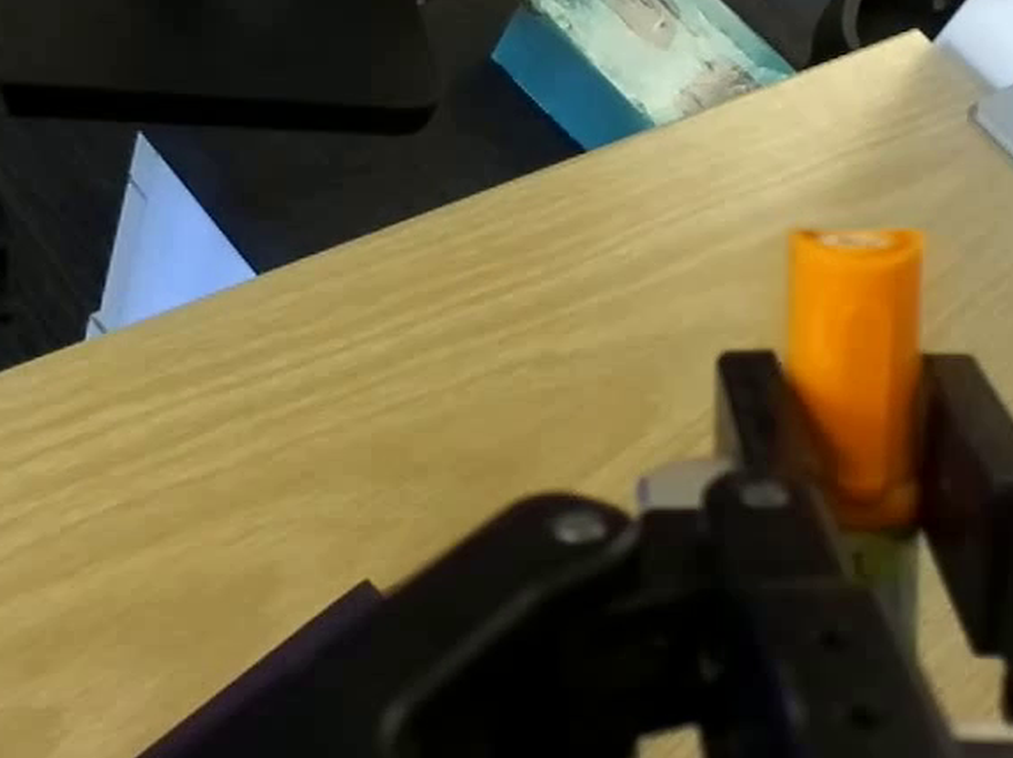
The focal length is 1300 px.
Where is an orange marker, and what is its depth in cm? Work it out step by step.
Location: (858, 265)
Edges: (850, 529), (855, 230)
Apparent span = √((855 − 850)² + (529 − 230)²) = 299 px
True span ≈ 3.7 cm
Depth = focal length × true span ÷ apparent span = 1300 × 3.7 ÷ 299 = 16.1 cm
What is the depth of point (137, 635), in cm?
31.5
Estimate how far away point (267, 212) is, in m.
0.727
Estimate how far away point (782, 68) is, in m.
0.912
